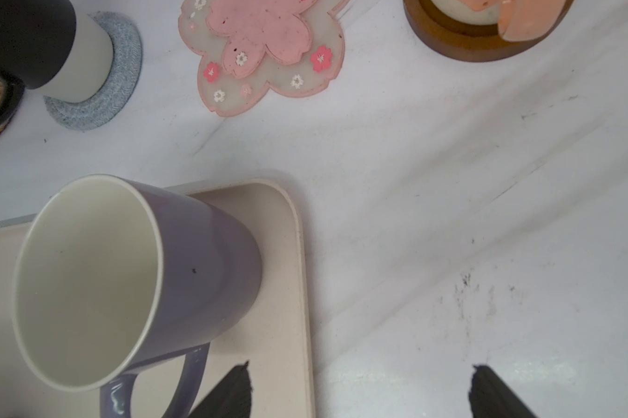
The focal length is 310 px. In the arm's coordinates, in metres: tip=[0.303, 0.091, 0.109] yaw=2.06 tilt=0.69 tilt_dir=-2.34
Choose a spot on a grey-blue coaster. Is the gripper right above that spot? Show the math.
Grey-blue coaster: pixel (119, 66)
Going straight down, the gripper lands at: (396, 329)
Error right in the image ~ -0.229 m
Error up in the image ~ 0.193 m
Image right, in the arm's axes = (cos(yaw), sin(yaw)) = (cos(2.06), sin(2.06)) = (-0.470, 0.883)
Image up, in the arm's axes = (-sin(yaw), cos(yaw)) = (-0.883, -0.470)
Move = error right * image right + error up * image up = -0.229 * (-0.470, 0.883) + 0.193 * (-0.883, -0.470) = (-0.063, -0.293) m
Target = tip + move = (0.303, 0.091) + (-0.063, -0.293) = (0.240, -0.202) m
Distance to move = sqrt((-0.063)**2 + (-0.293)**2) = 0.300 m
Lined up (within 0.02 m)? 0.300 >= 0.02, so no
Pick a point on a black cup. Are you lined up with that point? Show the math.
Black cup: pixel (5, 17)
Going straight down, the gripper lands at: (396, 329)
Error right in the image ~ -0.233 m
Error up in the image ~ 0.181 m
Image right, in the arm's axes = (cos(yaw), sin(yaw)) = (cos(2.06), sin(2.06)) = (-0.470, 0.883)
Image up, in the arm's axes = (-sin(yaw), cos(yaw)) = (-0.883, -0.470)
Move = error right * image right + error up * image up = -0.233 * (-0.470, 0.883) + 0.181 * (-0.883, -0.470) = (-0.050, -0.291) m
Target = tip + move = (0.303, 0.091) + (-0.050, -0.291) = (0.253, -0.200) m
Distance to move = sqrt((-0.050)**2 + (-0.291)**2) = 0.295 m
Lined up (within 0.02 m)? 0.295 >= 0.02, so no
